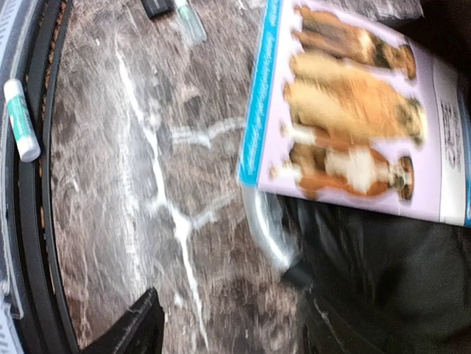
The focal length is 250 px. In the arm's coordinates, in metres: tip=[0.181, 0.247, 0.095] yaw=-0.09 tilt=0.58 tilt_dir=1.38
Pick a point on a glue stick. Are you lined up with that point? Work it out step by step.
Glue stick: pixel (20, 121)
Spot straight below the gripper: (222, 263)
Offset right in the image ~ -0.176 m
Offset up in the image ~ 0.109 m
Image right, in the arm's axes = (cos(yaw), sin(yaw)) = (cos(-0.09), sin(-0.09)) = (0.996, -0.090)
Image up, in the arm's axes = (-sin(yaw), cos(yaw)) = (0.090, 0.996)
Move = offset right * image right + offset up * image up = -0.176 * (0.996, -0.090) + 0.109 * (0.090, 0.996) = (-0.165, 0.124) m
Goal = tip + move = (0.181, 0.247) + (-0.165, 0.124) = (0.016, 0.371) m
Distance to move = sqrt((-0.165)**2 + 0.124**2) = 0.206 m
Lined up (within 0.02 m)? 0.206 >= 0.02, so no
